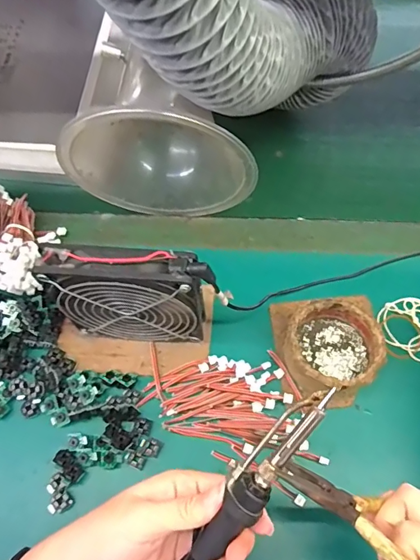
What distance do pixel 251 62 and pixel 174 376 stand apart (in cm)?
26.2

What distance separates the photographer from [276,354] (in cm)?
41.2

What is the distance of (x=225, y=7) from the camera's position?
28.6 cm

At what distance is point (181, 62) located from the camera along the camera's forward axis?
311mm

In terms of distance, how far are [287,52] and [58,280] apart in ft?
0.83

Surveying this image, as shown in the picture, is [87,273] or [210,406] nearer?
[87,273]

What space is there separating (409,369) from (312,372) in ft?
0.37

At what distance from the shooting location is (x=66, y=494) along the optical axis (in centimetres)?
36.2

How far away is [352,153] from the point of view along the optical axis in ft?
1.78

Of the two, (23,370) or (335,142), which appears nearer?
(23,370)

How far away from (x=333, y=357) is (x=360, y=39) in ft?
0.99

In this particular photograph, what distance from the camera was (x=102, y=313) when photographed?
1.232 ft

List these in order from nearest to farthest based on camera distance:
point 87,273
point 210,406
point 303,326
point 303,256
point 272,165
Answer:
point 87,273
point 210,406
point 303,326
point 303,256
point 272,165

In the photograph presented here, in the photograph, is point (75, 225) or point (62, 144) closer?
point (62, 144)

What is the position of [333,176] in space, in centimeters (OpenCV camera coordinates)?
(14.6, -11.8, 52.6)

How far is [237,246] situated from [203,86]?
18.0 cm

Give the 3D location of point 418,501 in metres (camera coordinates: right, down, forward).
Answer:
(0.127, 0.136, 0.252)

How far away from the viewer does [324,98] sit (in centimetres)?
53.5

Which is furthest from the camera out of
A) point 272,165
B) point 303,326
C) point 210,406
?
point 272,165

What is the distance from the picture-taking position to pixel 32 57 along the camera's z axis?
663 mm

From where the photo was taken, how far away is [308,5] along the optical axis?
0.39 meters

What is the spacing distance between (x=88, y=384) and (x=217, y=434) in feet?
0.41

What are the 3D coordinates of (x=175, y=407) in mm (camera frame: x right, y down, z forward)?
(-30, 116, 391)
